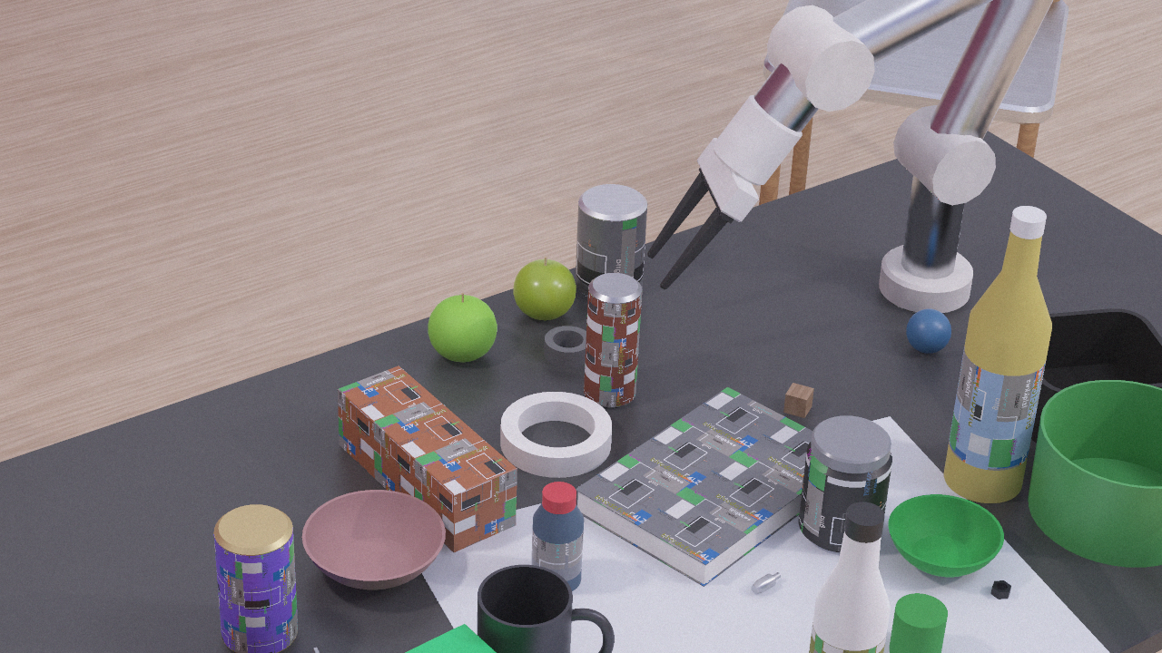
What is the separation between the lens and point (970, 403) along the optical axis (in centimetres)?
203.8

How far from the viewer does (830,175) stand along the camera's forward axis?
12.974 feet

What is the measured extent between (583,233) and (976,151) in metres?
0.421

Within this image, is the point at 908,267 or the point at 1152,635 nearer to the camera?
the point at 1152,635

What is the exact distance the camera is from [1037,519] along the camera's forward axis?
2.061 metres

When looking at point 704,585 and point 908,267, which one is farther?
point 908,267

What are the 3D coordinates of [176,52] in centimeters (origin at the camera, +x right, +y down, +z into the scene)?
(-79.4, -53.9, 426.6)

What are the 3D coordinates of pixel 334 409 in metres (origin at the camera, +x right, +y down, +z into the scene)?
(-0.247, 0.083, 2.176)

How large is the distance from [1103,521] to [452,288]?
176.2cm

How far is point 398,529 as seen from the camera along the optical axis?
2.005 metres

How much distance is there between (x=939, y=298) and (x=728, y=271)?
0.774 feet

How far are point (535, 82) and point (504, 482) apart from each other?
7.572 ft

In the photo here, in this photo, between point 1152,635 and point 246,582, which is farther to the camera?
point 1152,635

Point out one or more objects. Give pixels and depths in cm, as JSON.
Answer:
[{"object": "jar", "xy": [842, 476], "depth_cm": 196.4}]

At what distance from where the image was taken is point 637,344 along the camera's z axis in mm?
2166

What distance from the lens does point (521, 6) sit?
4491mm

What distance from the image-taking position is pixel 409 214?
12.426 feet

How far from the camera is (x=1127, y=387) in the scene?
210.1cm
